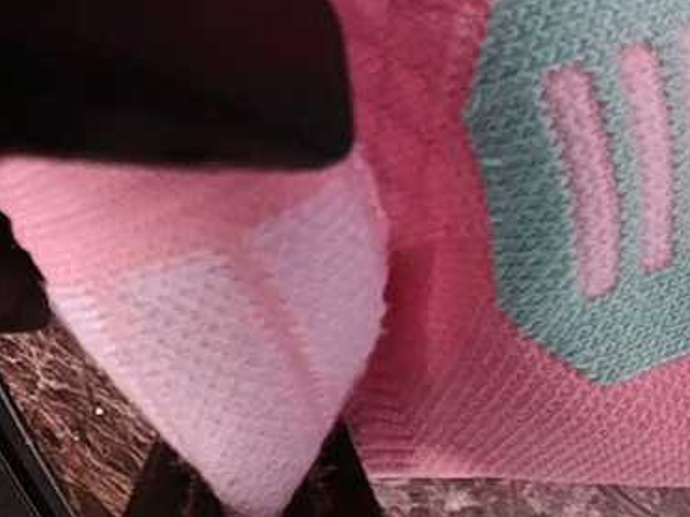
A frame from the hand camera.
Report the point-to-point distance between the point at (402,313) and the point at (4,300). I need it in cm. Round it. Use a full sentence.
Measured point to point, the point at (402,313) and the point at (4,300) are 5 centimeters apart.
Distance between the point at (651,450) and the point at (186,56) please
I need it in cm. Round it. Use a full sentence.
The direct distance between the point at (651,450) and the point at (186,56) works out to 7 centimeters.
Is the point at (363,356) less than 3.5 centimeters away from where the picture was taken? Yes or no?
no
Estimate the camera's range to the point at (651,450). I need it in cm. Round it. Use a full sentence.
The point at (651,450) sits 7 centimeters from the camera.
The point at (41,497) is how far from the camera, in cm? Round it. Use a full sentence.
The point at (41,497) appears at a camera distance of 15 centimeters.
How far from the point at (41,497) is the point at (398,315), in cm? Round it. Use a full sentence.
The direct distance between the point at (398,315) and the point at (41,497) works out to 13 centimeters.
Which sits closer to the camera, the point at (398,315) or the point at (186,56), in this frame? Use a full sentence.
Comparing the point at (398,315) with the point at (186,56), the nearer to the camera is the point at (186,56).
